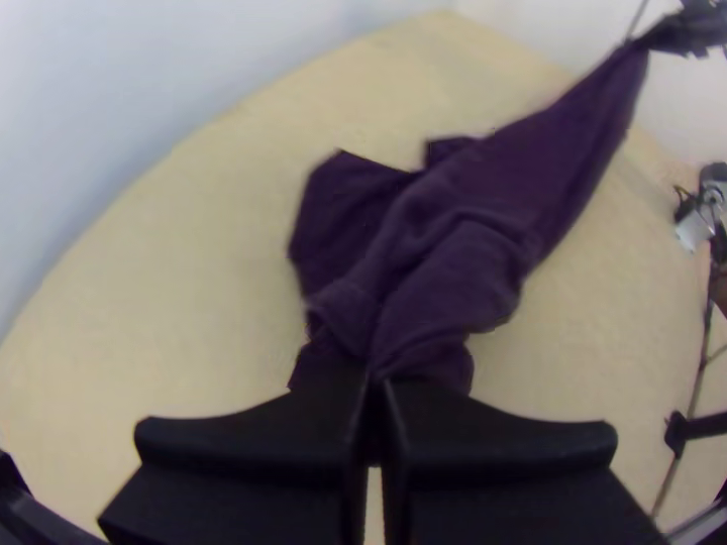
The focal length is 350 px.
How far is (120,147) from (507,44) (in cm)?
75.5

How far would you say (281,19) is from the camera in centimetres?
44.5

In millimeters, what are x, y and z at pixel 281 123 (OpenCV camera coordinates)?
(-112, -201, 432)

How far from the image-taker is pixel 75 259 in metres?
0.333

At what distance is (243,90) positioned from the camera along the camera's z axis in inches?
19.30

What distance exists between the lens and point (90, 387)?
271mm

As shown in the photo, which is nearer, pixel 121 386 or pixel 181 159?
pixel 121 386

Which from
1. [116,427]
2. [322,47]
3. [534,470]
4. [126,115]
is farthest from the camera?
[322,47]

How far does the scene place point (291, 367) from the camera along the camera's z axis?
11.74 inches

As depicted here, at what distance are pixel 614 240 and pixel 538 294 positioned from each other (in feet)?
0.551

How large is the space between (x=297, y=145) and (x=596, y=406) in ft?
1.513

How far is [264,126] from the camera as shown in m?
0.429

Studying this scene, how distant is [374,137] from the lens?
0.426 metres

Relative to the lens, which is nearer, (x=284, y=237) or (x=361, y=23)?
(x=284, y=237)

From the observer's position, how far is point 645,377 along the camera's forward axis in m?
0.298

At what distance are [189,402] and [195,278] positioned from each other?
12.6 cm

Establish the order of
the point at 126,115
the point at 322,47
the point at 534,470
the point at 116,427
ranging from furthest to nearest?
the point at 322,47, the point at 126,115, the point at 116,427, the point at 534,470

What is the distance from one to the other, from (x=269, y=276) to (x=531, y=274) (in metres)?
0.277

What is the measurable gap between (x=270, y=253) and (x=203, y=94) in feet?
0.979

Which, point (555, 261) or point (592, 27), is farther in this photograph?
point (592, 27)

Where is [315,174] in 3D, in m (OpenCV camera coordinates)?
(-0.056, -0.114, 0.389)

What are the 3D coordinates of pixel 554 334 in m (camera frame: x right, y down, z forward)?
(0.199, 0.064, 0.321)

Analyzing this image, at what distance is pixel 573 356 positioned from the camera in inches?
12.20
